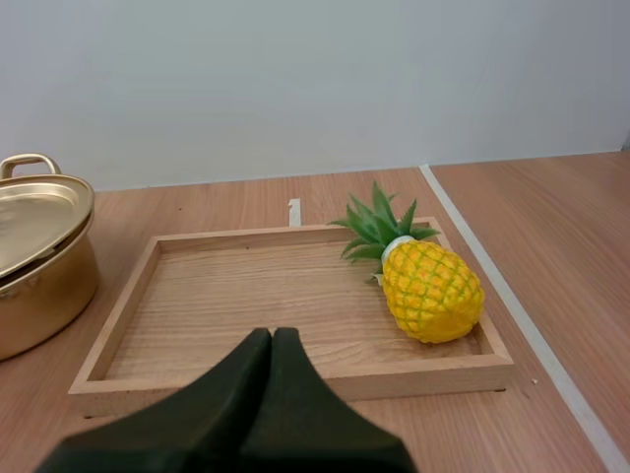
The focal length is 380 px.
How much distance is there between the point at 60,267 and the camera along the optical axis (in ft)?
0.882

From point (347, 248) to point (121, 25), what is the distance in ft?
1.036

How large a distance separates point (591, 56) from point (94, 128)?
0.564 meters

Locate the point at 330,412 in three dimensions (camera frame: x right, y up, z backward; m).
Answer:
(0.002, -0.030, -0.066)

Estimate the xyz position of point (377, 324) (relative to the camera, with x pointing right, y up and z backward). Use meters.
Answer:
(0.043, -0.060, -0.271)

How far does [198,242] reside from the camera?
0.347 m

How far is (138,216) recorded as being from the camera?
0.428 metres

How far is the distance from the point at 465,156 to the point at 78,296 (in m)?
0.441

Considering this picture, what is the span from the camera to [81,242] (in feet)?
0.939

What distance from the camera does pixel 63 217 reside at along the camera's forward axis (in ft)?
0.954

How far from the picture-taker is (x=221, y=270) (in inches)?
12.94

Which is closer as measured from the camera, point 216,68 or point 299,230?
point 299,230

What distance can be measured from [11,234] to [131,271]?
0.097 meters

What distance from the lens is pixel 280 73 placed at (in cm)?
40.9

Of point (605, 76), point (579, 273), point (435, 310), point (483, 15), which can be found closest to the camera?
point (435, 310)

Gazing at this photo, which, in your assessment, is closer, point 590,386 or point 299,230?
point 590,386

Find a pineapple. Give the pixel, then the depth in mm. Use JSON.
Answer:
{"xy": [432, 291], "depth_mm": 220}

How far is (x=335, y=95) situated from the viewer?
42.5cm
